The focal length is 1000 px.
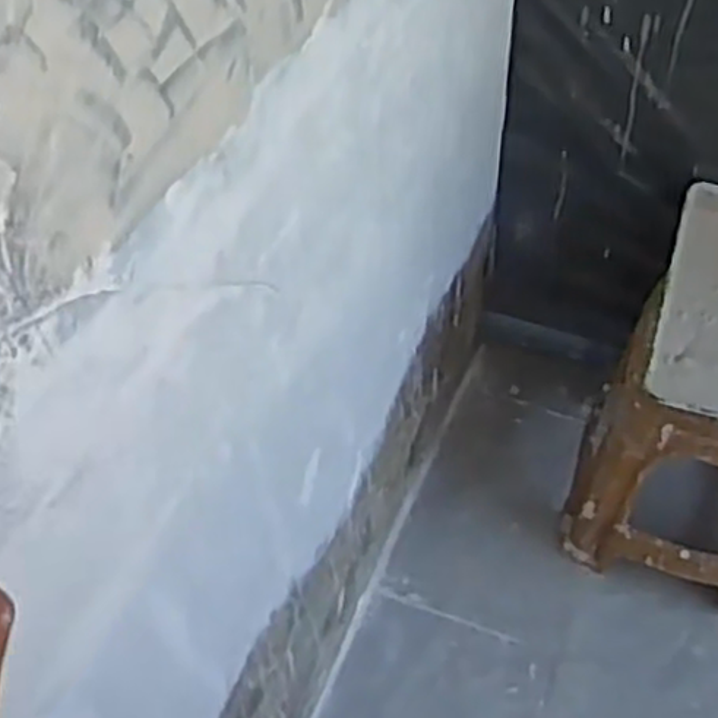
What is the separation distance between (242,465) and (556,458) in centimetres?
92.7

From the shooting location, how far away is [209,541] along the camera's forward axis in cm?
87.1

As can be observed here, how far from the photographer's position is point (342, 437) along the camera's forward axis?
1134mm

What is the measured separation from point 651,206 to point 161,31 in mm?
983

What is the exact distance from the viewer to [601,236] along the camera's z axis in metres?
1.457

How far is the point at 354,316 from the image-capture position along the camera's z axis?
40.14 inches

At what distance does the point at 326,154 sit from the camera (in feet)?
2.641

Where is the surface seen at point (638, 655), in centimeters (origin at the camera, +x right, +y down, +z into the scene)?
(40.7, 42.6, 146.0)

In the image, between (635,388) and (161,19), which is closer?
(161,19)

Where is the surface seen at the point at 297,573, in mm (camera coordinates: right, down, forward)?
(-60, 228, 1134)

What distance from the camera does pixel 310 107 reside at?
2.424 feet

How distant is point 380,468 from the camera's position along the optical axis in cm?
138.5

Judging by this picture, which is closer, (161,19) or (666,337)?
(161,19)

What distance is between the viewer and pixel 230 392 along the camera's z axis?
796mm

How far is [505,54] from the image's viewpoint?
1.220m

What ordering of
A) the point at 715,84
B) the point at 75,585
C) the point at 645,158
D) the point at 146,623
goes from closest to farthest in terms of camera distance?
the point at 75,585 → the point at 146,623 → the point at 715,84 → the point at 645,158

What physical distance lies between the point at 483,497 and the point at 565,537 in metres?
0.237

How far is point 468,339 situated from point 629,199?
420 mm

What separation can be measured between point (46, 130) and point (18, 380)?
5.07 inches

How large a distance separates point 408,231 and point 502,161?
14.74 inches

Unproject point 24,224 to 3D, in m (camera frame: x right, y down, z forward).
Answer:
(-0.154, -0.065, 0.491)

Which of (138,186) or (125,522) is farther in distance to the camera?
(125,522)

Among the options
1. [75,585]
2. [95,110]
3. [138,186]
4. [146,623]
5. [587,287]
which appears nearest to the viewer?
[95,110]
